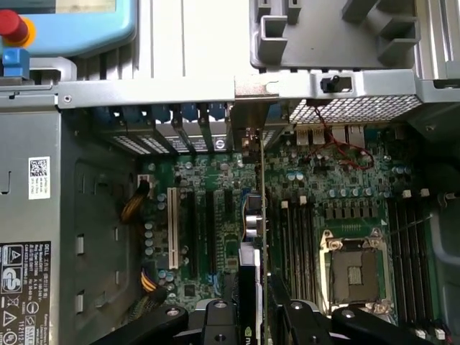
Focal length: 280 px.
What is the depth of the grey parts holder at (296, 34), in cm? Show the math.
Actual size ≈ 19.2 cm
Opposite edges: (251, 34), (420, 34)
Size in the image = 420 - 251 = 169 px
Distance from the camera = focal length × actual size / size in the image = 280 × 19.2 / 169 = 31.8 cm
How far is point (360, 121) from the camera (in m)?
0.292
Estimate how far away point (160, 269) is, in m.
0.306
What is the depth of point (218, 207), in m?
0.316
